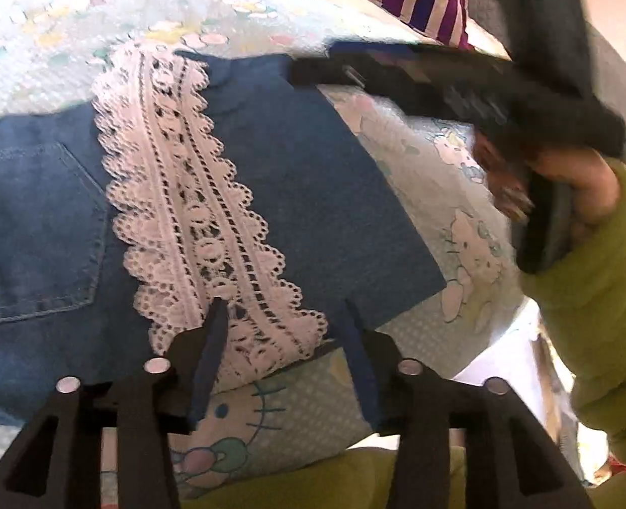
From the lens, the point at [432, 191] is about 28.4 cm away.
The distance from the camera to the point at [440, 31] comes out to 73.5 cm.
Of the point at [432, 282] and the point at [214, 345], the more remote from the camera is the point at [432, 282].
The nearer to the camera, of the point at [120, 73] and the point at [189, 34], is the point at [120, 73].
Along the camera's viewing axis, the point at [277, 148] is 19.6 cm out.
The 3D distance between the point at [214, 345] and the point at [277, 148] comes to 14.3 cm.
